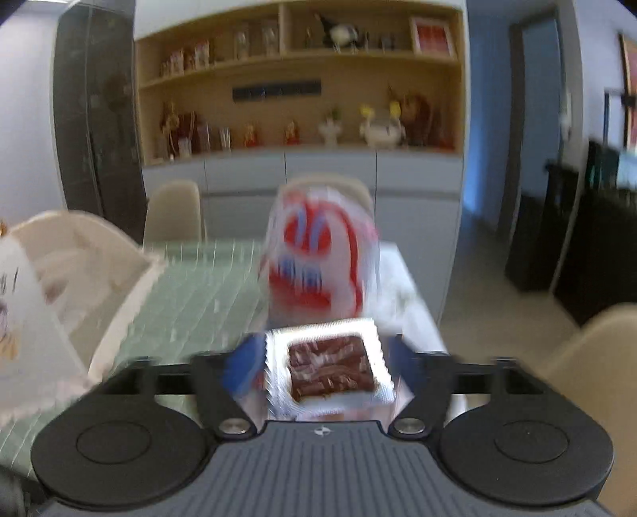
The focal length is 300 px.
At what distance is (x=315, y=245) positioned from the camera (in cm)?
44.0

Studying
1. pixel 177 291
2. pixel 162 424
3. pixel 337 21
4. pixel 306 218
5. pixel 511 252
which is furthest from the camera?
pixel 511 252

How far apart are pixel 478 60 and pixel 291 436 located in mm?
3334

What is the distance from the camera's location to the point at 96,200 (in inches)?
58.29

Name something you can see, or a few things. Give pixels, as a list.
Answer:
- clear-wrapped brown snack (331,366)

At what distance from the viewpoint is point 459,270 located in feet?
7.291

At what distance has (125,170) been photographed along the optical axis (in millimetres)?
1415

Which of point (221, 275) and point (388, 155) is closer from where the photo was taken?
point (221, 275)

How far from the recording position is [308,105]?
4.633 ft

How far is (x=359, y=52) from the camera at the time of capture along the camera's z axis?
1089 millimetres

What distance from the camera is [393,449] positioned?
50mm

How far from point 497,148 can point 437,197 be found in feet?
6.449

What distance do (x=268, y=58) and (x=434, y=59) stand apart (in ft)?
2.566

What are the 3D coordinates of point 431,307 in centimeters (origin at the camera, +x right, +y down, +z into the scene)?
(62.1, 21.6, 161.5)

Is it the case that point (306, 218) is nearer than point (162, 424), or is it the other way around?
point (162, 424)

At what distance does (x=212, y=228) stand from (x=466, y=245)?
226.8 centimetres

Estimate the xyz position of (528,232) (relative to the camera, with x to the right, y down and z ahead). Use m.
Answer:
(1.492, -0.268, 1.776)

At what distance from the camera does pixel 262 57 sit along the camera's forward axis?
112.4 centimetres
